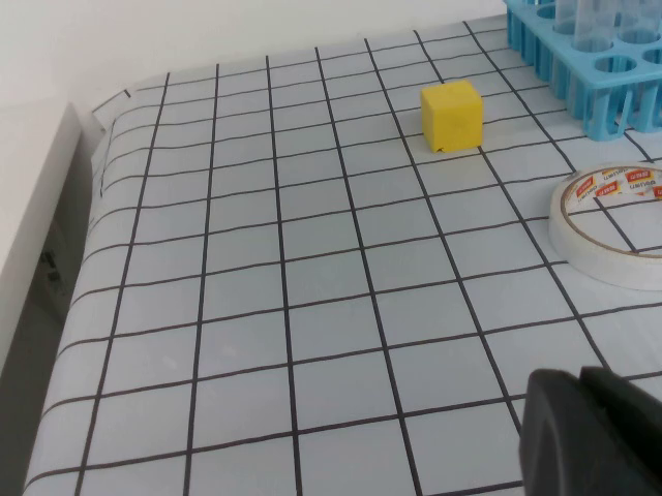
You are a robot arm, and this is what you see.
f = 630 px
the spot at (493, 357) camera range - 31.7 cm
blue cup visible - N
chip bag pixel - no chip bag in view
